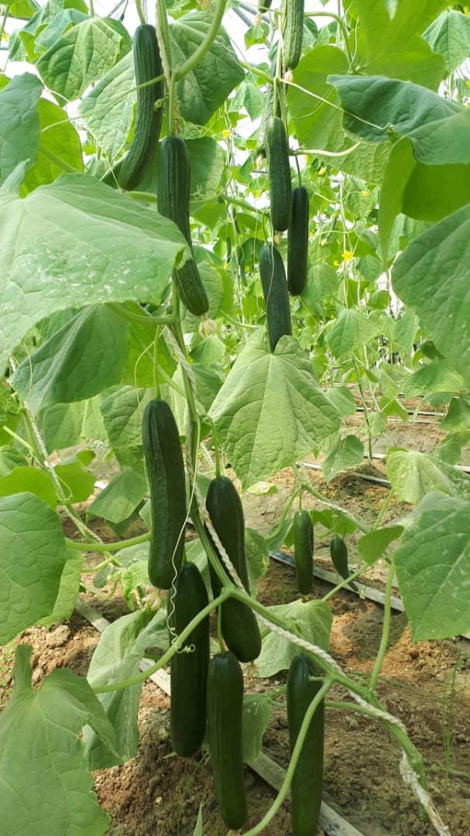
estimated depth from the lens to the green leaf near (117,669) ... 0.939 m
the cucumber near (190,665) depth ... 0.840 m
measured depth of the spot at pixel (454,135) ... 0.675 m
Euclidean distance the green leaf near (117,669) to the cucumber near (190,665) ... 0.126 m
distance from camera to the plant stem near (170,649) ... 0.778 m
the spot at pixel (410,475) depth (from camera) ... 1.118 m
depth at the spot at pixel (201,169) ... 0.990 m
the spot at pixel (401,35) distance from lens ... 0.906 m
